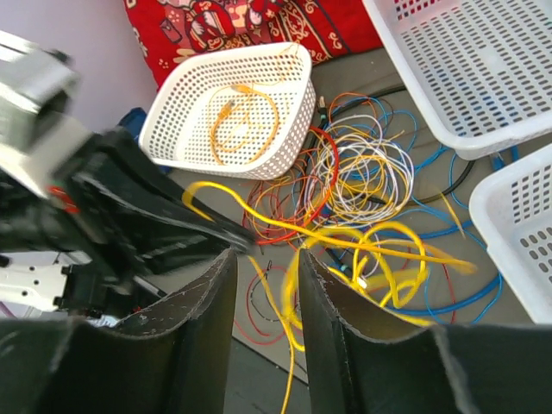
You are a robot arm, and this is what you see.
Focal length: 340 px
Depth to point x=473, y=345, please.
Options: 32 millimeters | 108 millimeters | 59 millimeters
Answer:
32 millimeters
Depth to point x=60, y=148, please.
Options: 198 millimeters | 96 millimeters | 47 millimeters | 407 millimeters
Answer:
198 millimeters
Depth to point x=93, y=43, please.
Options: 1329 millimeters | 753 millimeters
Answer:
753 millimeters
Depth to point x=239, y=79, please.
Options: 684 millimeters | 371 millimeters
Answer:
684 millimeters
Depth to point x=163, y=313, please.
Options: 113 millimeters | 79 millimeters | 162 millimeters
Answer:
79 millimeters
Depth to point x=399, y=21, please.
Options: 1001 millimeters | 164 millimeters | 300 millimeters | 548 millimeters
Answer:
548 millimeters
